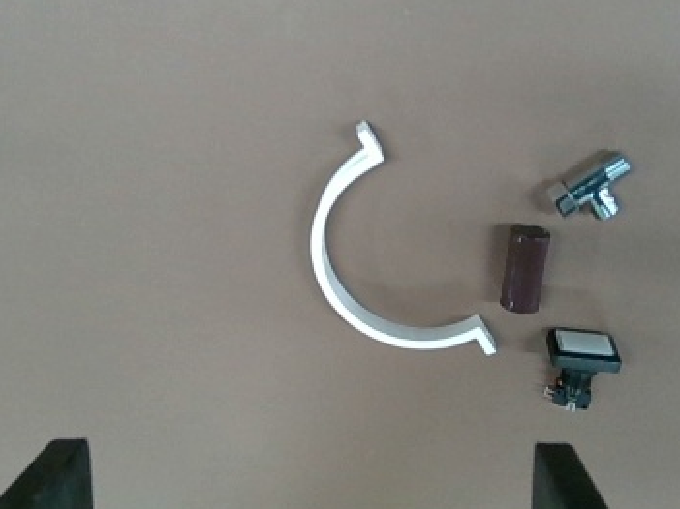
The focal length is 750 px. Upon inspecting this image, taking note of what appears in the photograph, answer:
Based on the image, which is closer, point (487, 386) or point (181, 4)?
point (181, 4)

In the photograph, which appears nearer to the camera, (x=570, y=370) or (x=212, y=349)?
(x=570, y=370)

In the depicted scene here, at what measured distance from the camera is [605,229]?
55.5cm

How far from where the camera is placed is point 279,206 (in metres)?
0.569

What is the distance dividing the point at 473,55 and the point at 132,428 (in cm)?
41.8

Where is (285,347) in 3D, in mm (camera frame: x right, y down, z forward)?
(-43, 74, 613)

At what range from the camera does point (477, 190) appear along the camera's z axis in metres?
0.552

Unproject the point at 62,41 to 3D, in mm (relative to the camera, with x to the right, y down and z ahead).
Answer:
(-201, -155, 539)

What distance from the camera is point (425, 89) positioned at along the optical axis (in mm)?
529

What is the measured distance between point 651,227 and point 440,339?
0.178m

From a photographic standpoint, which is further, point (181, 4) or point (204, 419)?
point (204, 419)

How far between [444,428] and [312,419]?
0.109 m

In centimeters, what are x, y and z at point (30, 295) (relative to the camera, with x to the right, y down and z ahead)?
(-25.1, 3.2, 61.6)

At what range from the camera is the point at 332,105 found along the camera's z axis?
21.20 inches

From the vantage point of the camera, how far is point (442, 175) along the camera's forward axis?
21.66 inches

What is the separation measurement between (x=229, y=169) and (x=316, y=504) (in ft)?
0.998

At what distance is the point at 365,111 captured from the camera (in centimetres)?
53.8

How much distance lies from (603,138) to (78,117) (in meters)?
0.386

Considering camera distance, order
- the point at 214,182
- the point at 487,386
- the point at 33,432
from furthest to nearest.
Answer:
1. the point at 33,432
2. the point at 487,386
3. the point at 214,182

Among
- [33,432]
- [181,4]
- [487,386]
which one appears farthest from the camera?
[33,432]

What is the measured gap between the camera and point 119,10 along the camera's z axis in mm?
527

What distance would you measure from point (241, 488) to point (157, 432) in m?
0.087

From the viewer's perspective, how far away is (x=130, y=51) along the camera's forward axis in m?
0.537
